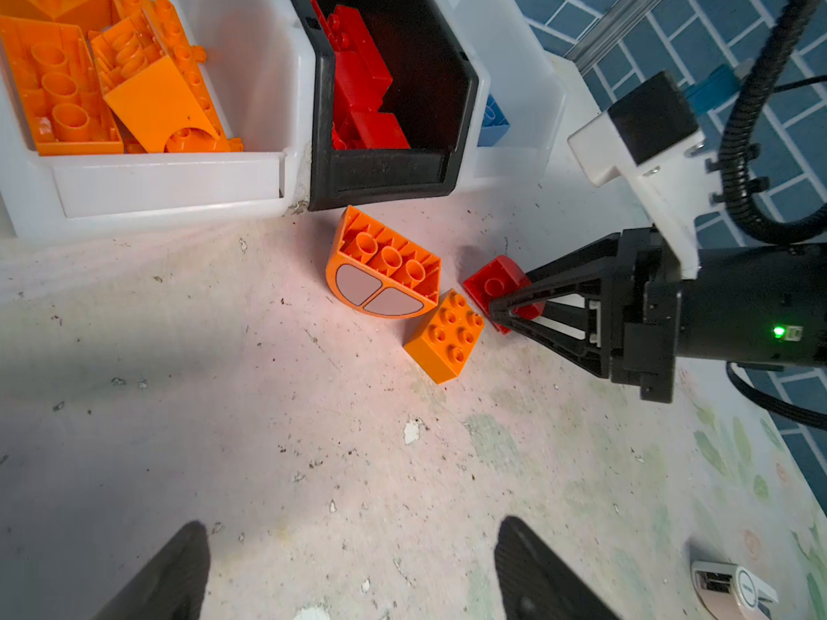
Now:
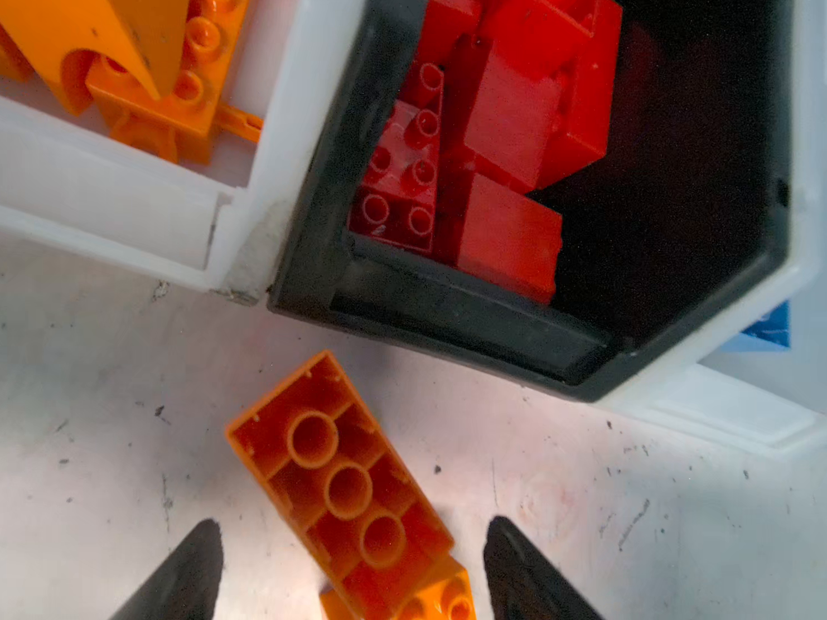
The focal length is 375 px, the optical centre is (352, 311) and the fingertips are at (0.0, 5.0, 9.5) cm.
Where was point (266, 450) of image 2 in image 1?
[355, 253]
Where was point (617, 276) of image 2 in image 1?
[429, 126]
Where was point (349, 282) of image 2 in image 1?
[339, 173]
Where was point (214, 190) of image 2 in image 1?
[276, 155]
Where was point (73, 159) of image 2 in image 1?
[222, 166]
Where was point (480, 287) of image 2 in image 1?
[386, 151]
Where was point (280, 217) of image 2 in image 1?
[308, 150]
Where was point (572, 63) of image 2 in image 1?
[353, 44]
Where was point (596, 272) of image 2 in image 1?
[421, 129]
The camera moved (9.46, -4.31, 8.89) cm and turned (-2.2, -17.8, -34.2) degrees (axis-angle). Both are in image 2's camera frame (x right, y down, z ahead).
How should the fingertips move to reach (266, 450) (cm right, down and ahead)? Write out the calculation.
Match in image 1: (355, 253)
Lens distortion: small
Without the rotation = (355, 253) rotated by (2.2, 17.8, 34.2) degrees = (509, 283)
Parallax in x = 509 - 266 = 243 px
Pixels from centre = 509 - 352 = 157 px
Depth = (focal length * move right - pixels from centre * move ahead) / parallax = (375 * 9.46 - 157 * 8.89) / 243 = (3547.5 - 1395.73) / 243 = 2151.77 / 243 = 8.9 cm
Right of the camera ≈ -2.0 cm
Down from the camera ≈ 3.1 cm
Offset = (right, down, depth) - fingertips = (-2.0, 3.1, 8.9) - (0.0, 5.0, 9.5) = (-2.0, -1.9, -0.6) cm
If I closed now, would that point be between the fingertips? no
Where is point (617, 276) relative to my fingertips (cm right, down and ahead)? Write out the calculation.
Match in image 1: (429, 126)
Lens distortion: small, but non-square pixels can throw off triangulation
Estimated depth ≈ 12.7 cm
Right of the camera = (x - centre x) * depth / focal length = (617 - 352) * 12.7 / 375 = 9.0 cm
Down from the camera = (y - centre y) * depth / focal length = (276 - 311) * 12.7 / 375 = -1.2 cm
Offset = (right, down, depth) - fingertips = (9.0, -1.2, 12.7) - (0.0, 5.0, 9.5) = (9.0, -6.2, 3.2) cm
If I closed now, would that point be between the fingertips? no
